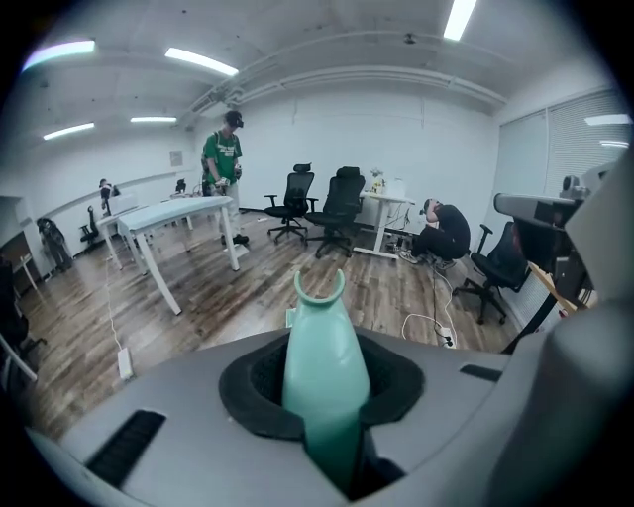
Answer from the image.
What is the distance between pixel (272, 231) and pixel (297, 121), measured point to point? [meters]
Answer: about 2.36 meters
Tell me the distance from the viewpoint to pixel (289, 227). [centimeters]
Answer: about 223 centimeters
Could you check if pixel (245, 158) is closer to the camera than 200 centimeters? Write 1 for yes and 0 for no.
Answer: 0
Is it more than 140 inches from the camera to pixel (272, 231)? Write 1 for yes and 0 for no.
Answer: 0
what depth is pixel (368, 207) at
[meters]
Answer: about 2.68 meters
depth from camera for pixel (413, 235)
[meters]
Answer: about 2.53 meters
